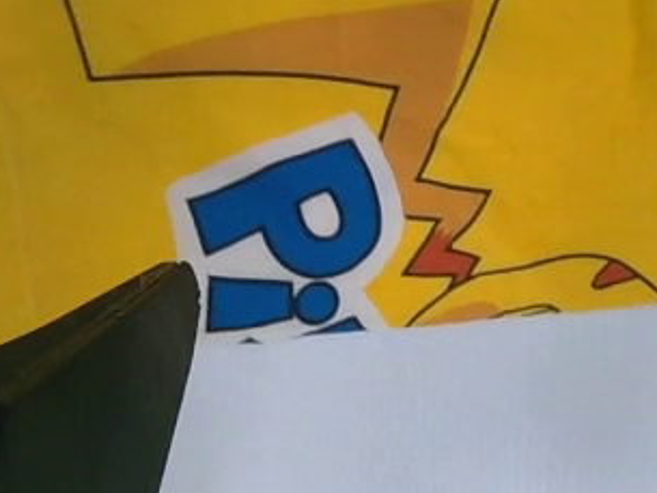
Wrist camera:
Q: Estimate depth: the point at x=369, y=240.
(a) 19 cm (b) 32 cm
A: b
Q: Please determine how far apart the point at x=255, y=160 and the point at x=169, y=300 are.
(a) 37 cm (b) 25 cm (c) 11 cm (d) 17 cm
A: d
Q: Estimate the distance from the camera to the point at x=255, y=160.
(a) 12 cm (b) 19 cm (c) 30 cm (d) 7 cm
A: c
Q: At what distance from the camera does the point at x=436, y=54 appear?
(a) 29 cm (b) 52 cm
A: a
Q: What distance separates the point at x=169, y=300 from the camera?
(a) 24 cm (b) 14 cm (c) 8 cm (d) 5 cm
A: b
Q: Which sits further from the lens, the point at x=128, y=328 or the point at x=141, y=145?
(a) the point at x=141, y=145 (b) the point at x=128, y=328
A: a
